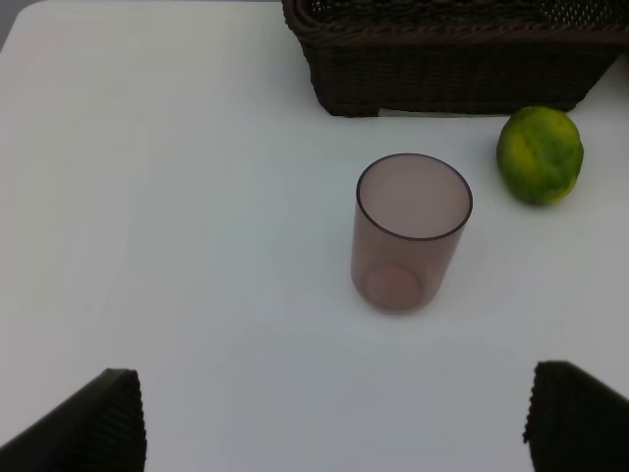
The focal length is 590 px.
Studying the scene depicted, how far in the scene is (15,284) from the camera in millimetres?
415

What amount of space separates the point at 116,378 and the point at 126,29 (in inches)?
22.37

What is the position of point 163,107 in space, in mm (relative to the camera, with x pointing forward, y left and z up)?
(533, 138, 117)

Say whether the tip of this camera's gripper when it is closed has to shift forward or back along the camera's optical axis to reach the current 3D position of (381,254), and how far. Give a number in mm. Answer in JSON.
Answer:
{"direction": "forward", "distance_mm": 221}

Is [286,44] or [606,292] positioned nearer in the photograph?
[606,292]

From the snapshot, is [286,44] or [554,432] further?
[286,44]

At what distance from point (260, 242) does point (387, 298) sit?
0.111m

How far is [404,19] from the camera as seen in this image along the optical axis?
57.2 centimetres

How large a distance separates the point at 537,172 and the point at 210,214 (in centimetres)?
24.4

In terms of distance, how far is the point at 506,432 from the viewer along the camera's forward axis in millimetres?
358

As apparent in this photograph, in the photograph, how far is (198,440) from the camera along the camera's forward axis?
13.84 inches

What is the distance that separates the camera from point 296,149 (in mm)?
505

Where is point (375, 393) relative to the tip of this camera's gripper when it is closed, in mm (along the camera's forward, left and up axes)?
(248, -32, -66)

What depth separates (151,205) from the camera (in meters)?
0.463

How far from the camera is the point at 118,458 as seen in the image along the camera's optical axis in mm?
109

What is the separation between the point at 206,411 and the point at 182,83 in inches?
12.60

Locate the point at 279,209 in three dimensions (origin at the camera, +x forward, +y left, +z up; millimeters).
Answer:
(463, 31, 23)

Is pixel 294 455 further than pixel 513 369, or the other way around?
pixel 513 369

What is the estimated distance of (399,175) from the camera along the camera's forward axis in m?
0.362

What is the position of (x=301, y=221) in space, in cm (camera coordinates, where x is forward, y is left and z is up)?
(45.7, 1.4, 1.3)

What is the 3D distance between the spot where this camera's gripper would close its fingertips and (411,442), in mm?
251

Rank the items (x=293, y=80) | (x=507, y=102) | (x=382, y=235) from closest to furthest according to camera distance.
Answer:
(x=382, y=235), (x=507, y=102), (x=293, y=80)

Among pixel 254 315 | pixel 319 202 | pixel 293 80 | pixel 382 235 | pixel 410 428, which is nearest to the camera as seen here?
pixel 382 235

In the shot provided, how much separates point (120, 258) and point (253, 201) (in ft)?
0.353

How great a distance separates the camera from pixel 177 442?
350 millimetres

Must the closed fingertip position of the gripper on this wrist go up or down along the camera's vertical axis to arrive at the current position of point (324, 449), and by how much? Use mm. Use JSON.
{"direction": "down", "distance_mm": 93}

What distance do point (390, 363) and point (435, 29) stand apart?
247 millimetres
